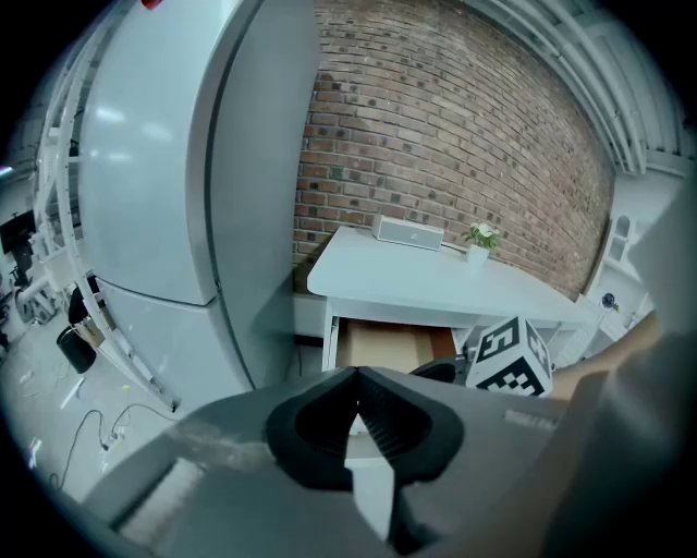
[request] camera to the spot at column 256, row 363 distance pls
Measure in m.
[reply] 0.418 meters
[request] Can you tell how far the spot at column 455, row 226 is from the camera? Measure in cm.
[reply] 73.5 centimeters
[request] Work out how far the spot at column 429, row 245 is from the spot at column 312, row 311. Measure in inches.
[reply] 26.9 inches
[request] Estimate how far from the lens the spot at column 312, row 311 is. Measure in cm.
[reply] 90.2 centimeters
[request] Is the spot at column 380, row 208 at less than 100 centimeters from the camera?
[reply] yep
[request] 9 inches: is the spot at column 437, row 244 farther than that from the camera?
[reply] yep
